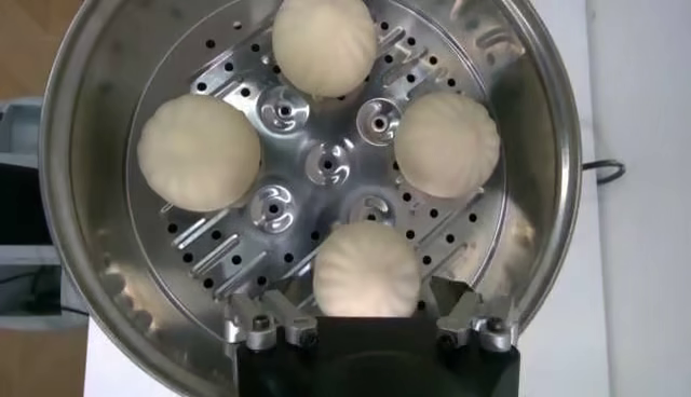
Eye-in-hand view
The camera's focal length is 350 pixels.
Of point (402, 107) and point (138, 312), which one is farther from the camera?
A) point (138, 312)
B) point (402, 107)
=> B)
Is point (539, 263) less than 0.1 m from the camera?
A) Yes
B) No
=> B)
As seen in the photo, which lies farther from the camera: point (311, 163) or point (448, 128)?
A) point (448, 128)
B) point (311, 163)
=> B)
Depth of point (18, 38) from the viewer?
A) 1.124 m
B) 0.779 m
=> A)
Depth estimate for point (19, 226), please.
A) 1.443 m
B) 0.725 m
=> B)
What distance is there between point (138, 312) and point (402, 107)?
A) 0.155 m
B) 0.322 m
C) 0.224 m
=> C)
I need the actual distance from point (19, 226) to point (448, 128), not the on-screen one.
A) 0.902 m
B) 1.292 m
C) 1.852 m
D) 0.629 m
=> A)
